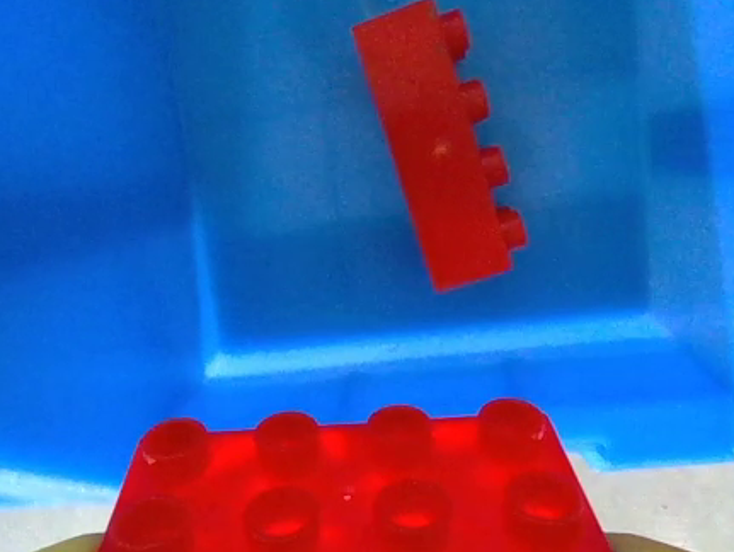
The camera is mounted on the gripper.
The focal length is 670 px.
[request] Check whether the camera can see a red brick. Write 1 for yes and 0 for no.
[reply] 1
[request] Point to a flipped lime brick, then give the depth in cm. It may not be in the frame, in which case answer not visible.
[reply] not visible
